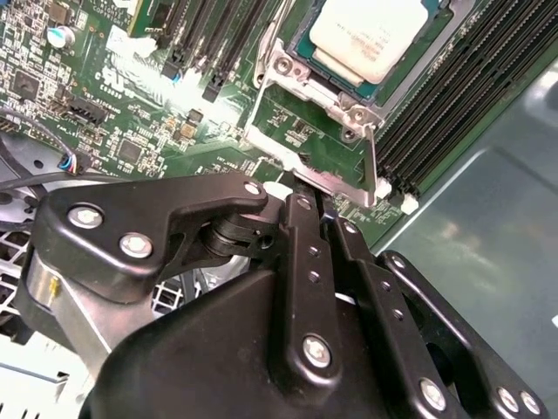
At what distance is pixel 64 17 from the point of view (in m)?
0.156

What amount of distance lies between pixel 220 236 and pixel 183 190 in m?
0.021

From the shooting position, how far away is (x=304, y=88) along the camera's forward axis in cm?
17.4

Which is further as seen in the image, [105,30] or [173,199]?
[105,30]

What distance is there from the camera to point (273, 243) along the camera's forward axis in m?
0.113

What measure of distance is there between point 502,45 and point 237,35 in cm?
12.8

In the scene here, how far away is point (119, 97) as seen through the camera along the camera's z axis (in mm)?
180

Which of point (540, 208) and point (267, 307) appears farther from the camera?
point (540, 208)

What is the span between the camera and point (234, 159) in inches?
7.86

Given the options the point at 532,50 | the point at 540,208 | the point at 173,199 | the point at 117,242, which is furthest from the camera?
the point at 532,50

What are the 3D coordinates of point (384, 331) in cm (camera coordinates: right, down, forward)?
(2.4, 2.8, 7.7)

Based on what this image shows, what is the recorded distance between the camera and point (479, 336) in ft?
0.325

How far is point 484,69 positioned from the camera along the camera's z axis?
0.172m

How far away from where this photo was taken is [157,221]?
78mm

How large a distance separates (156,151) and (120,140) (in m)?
0.020

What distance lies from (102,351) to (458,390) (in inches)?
3.32

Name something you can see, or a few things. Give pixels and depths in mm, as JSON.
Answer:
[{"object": "cover", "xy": [312, 86], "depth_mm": 173}, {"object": "seated cpu", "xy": [370, 34], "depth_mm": 157}]

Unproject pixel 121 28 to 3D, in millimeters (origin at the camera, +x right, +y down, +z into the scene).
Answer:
(-74, -85, 163)
